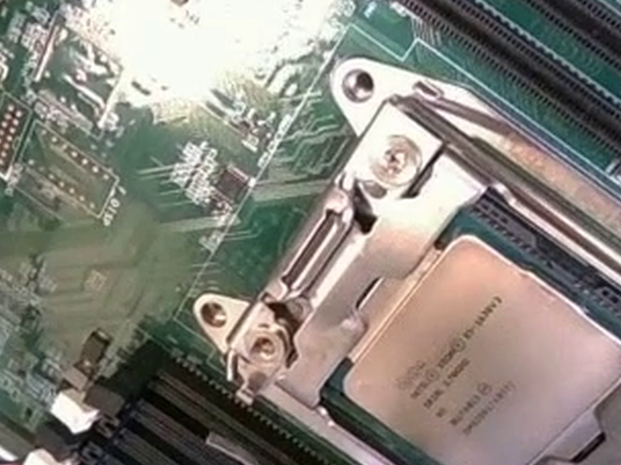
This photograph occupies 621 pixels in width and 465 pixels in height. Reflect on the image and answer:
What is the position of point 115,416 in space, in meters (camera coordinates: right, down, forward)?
(-0.040, 0.038, 0.162)

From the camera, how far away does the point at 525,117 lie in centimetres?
13.3

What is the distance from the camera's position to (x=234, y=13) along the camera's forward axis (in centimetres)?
14.2

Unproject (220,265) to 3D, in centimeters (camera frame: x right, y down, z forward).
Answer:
(-1.8, 0.7, 16.1)

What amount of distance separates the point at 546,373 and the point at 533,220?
2.8 cm

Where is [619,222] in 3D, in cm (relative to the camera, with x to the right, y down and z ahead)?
(5.1, -0.2, 13.2)

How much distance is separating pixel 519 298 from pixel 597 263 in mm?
14

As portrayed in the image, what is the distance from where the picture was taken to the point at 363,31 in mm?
137

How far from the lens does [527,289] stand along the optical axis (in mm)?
135

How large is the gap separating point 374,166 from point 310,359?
0.132ft

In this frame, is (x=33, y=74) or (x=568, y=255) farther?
(x=33, y=74)

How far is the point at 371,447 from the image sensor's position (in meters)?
0.160

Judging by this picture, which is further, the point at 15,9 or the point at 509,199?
the point at 15,9

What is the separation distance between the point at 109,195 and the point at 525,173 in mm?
81

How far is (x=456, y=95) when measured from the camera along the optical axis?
135mm

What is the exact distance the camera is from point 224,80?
0.483 ft

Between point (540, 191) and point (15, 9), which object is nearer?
point (540, 191)

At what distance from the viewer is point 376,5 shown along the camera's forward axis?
0.442 ft

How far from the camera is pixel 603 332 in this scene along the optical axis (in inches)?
5.27

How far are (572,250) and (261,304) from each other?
58 millimetres

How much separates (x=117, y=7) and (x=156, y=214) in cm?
3.9
